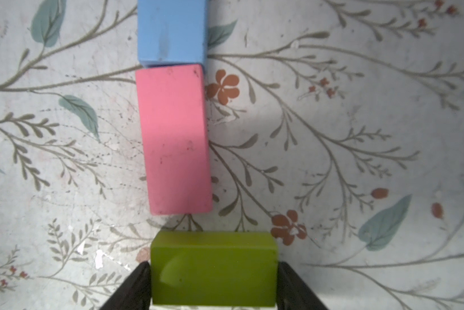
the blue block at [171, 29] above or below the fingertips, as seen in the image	Above.
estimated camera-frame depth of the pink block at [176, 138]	3.3 inches.
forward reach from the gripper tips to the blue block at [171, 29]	1.2 inches.
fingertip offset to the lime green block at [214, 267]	Left by 0.0 inches, then up by 0.3 inches, then back by 0.1 inches.
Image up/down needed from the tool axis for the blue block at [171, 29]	Up.
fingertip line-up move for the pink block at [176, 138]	Left by 0.7 inches, then up by 2.4 inches.
